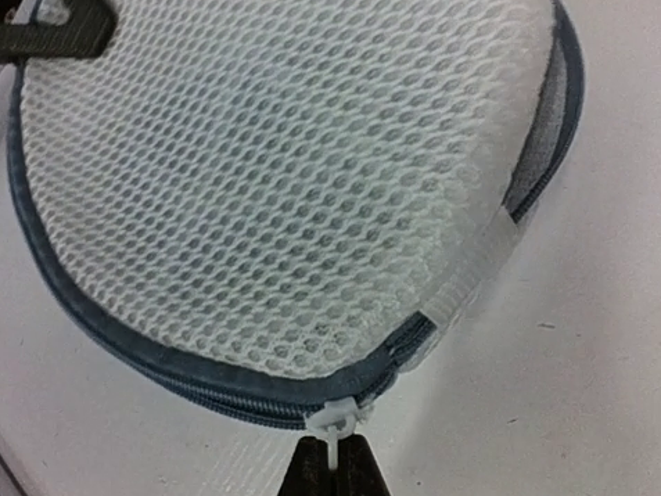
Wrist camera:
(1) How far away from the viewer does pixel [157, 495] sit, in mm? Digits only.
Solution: 225
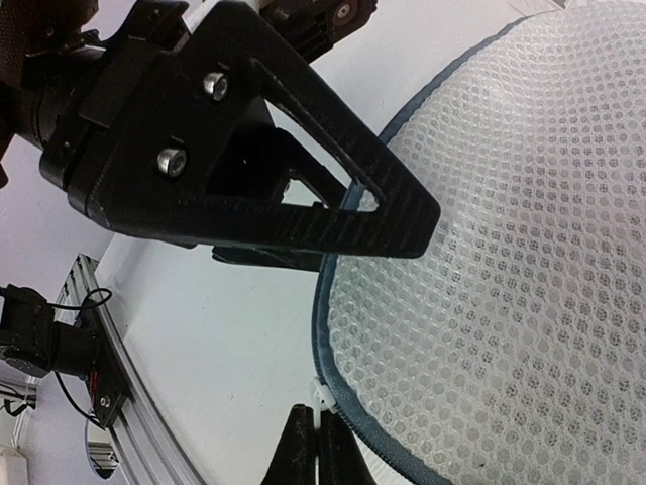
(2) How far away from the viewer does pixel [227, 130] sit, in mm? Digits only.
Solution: 85
